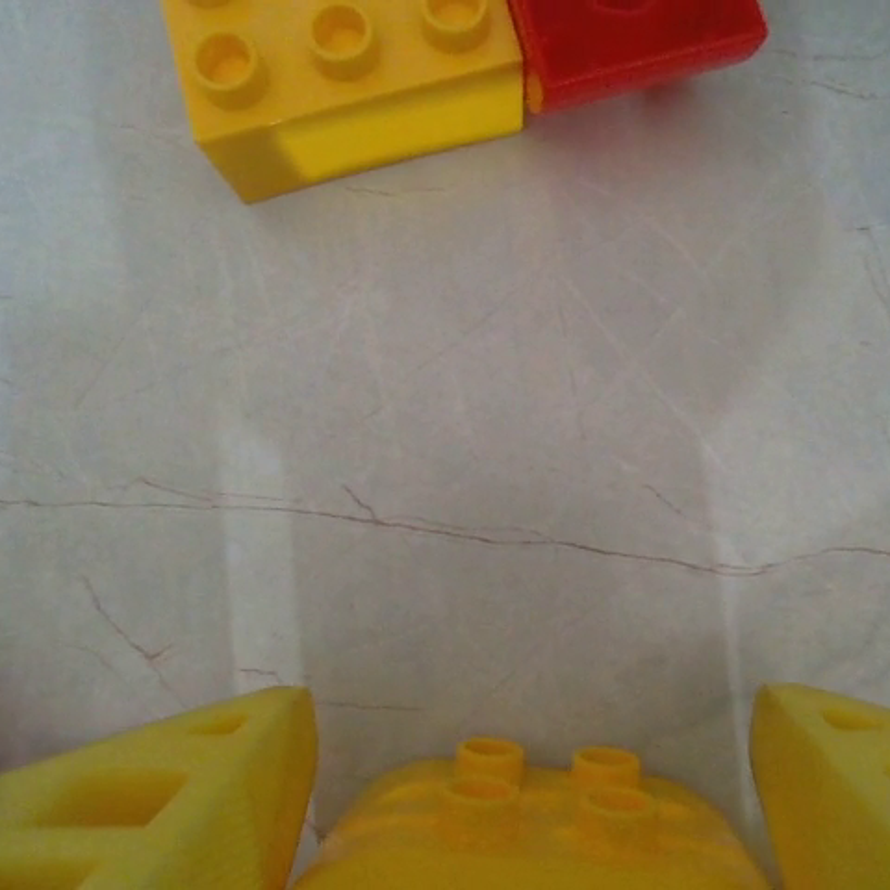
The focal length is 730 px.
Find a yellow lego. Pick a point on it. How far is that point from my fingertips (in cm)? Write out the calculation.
Where the fingertips would meet: at (533, 722), depth ≈ 9.3 cm
Yellow lego: at (305, 91), depth ≈ 10.0 cm
Forward = object depth − fingertip depth = 10.0 − 9.3 = 0.7 cm
Right of the fingertips ≈ -3.1 cm
Down from the fingertips ≈ -8.4 cm
Distance = √(forward² + right² + down²) = √(0.7² + (-3.1)² + (-8.4)²) = 9.0 cm
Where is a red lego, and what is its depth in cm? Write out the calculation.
Pixel: (590, 50)
Edge pixels: (525, 55), (748, 55)
Span in pixels = 748 − 525 = 223 px
Actual span ≈ 3.2 cm
Depth = focal length × actual span ÷ span in pixels = 730 × 3.2 ÷ 223 = 10.5 cm
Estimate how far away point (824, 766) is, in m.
0.072
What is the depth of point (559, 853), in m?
0.081
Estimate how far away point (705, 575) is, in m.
0.112
